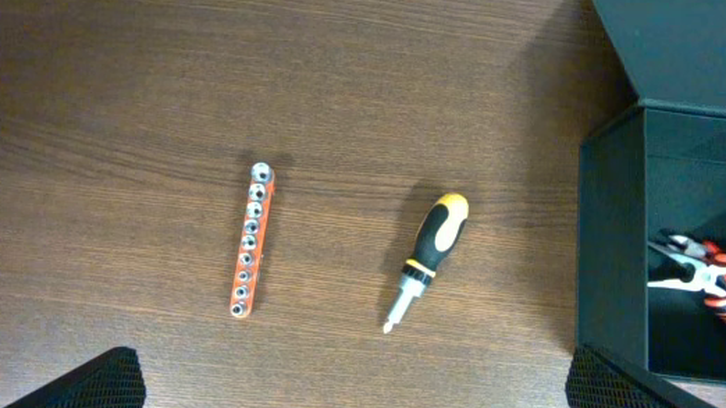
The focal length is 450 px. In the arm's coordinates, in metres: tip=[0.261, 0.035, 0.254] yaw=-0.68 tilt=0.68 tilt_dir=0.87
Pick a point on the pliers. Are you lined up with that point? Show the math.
Pliers: at (714, 263)
Where the gripper would land if it went straight down: (351, 327)
Gap right in the picture ≈ 0.287 m
Gap up in the picture ≈ 0.051 m
Picture right, in the arm's axes = (cos(yaw), sin(yaw)) = (cos(-0.68), sin(-0.68)) = (0.778, -0.629)
Picture up, in the arm's axes = (-sin(yaw), cos(yaw)) = (0.629, 0.778)
Move = gap right × picture right + gap up × picture up = 0.287 × (0.778, -0.629) + 0.051 × (0.629, 0.778) = (0.255, -0.141) m
Goal = tip + move = (0.261, 0.035) + (0.255, -0.141) = (0.516, -0.106) m
Distance to move = √(0.255² + (-0.141)²) = 0.291 m
Lined up (within 0.02 m)? 0.291 ≥ 0.02, so no
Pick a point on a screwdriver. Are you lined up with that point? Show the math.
Screwdriver: at (442, 224)
Where the gripper would land if it went straight down: (351, 327)
Gap right in the picture ≈ 0.068 m
Gap up in the picture ≈ 0.077 m
Picture right, in the arm's axes = (cos(yaw), sin(yaw)) = (cos(-0.68), sin(-0.68)) = (0.778, -0.629)
Picture up, in the arm's axes = (-sin(yaw), cos(yaw)) = (0.629, 0.778)
Move = gap right × picture right + gap up × picture up = 0.068 × (0.778, -0.629) + 0.077 × (0.629, 0.778) = (0.101, 0.017) m
Goal = tip + move = (0.261, 0.035) + (0.101, 0.017) = (0.362, 0.052) m
Distance to move = √(0.101² + 0.017²) = 0.102 m
Lined up (within 0.02 m)? 0.102 ≥ 0.02, so no
